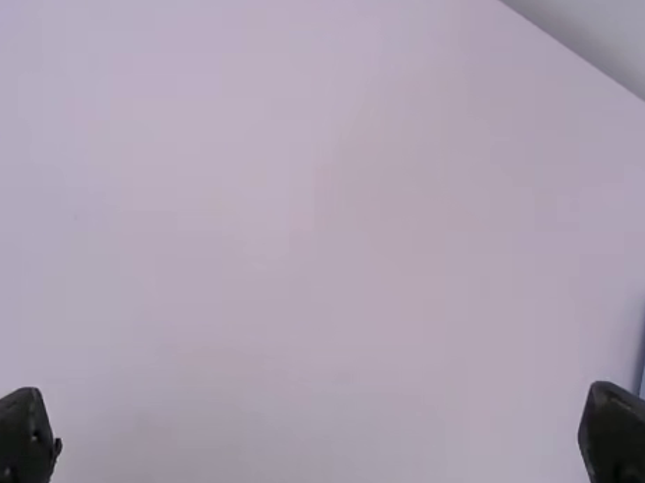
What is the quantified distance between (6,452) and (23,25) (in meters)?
0.263

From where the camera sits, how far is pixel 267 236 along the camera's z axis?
0.938 ft

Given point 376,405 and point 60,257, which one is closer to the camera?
point 60,257

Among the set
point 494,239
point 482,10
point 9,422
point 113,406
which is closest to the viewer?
point 9,422

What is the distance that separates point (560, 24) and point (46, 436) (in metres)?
0.460

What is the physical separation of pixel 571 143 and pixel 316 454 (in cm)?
27.6

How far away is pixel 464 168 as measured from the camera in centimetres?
34.5

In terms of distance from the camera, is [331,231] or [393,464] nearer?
[393,464]

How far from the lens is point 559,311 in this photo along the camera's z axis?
1.100ft

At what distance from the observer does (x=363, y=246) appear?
0.996ft

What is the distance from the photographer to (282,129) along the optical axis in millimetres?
309

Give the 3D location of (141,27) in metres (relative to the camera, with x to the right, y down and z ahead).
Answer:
(-0.101, -0.120, 0.298)

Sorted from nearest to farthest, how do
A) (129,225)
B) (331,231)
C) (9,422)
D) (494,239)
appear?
(9,422)
(129,225)
(331,231)
(494,239)

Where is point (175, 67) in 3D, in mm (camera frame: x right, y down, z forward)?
(-82, -96, 297)

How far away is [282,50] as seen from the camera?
326mm

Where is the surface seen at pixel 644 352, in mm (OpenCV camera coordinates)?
(202, 69, 348)

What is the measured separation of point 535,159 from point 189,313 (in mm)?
249

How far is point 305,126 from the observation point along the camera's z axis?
314mm

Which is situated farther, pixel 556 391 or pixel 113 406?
pixel 556 391

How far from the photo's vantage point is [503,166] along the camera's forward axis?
356mm

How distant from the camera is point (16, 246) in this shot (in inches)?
9.59

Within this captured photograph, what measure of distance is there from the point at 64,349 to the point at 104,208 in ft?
0.222

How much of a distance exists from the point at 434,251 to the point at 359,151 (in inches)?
2.88
